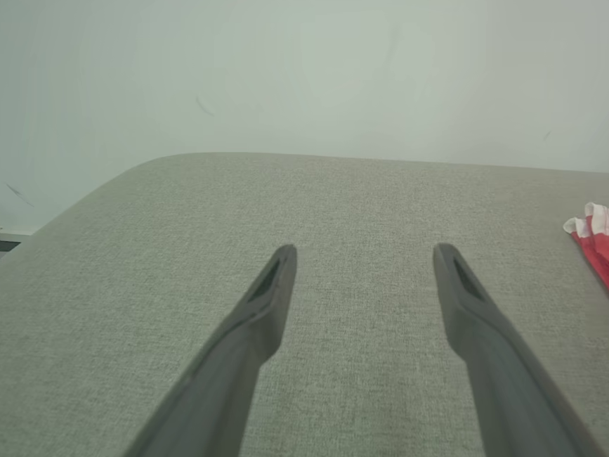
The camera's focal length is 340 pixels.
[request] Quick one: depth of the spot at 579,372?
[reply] 6.3 in.
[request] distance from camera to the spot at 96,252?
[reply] 11.9 in.
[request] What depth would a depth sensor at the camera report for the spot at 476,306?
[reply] 3.0 in.
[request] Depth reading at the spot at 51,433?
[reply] 6.9 in.
